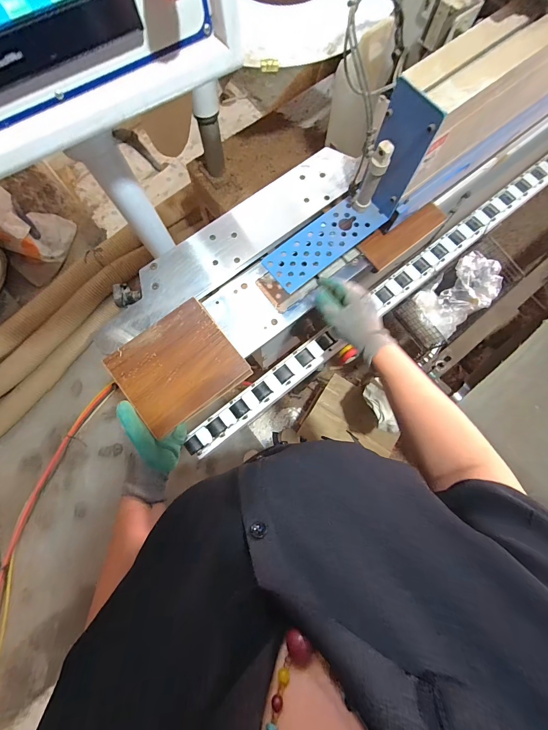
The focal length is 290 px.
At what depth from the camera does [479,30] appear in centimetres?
35.4

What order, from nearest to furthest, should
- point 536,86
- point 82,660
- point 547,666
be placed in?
point 547,666
point 82,660
point 536,86

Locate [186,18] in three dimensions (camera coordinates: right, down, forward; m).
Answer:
(-0.092, -0.364, 0.306)

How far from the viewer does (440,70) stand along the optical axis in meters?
0.344

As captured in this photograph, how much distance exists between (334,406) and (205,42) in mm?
1038

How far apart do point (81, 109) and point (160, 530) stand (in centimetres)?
46.1

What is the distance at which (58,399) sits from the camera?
1.520 m

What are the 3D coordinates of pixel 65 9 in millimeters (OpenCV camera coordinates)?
(-186, -318, 260)

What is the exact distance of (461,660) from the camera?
0.146 m

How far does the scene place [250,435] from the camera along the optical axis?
139.3 cm

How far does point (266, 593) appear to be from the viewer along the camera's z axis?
17.8 cm

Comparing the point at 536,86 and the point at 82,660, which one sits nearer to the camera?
the point at 82,660

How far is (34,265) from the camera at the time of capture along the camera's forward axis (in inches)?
61.09

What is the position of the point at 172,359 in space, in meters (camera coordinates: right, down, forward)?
(-0.169, -0.008, 0.484)

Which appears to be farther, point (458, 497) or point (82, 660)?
point (458, 497)

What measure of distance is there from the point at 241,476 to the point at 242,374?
23.3 cm

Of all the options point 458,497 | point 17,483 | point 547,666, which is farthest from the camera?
point 17,483

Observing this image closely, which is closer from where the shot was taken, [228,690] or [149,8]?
[228,690]

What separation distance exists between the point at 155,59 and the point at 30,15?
0.114 m

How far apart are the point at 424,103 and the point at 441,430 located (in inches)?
15.33

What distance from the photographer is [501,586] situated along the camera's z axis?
171mm

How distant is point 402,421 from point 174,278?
0.448m

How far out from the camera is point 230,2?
301mm
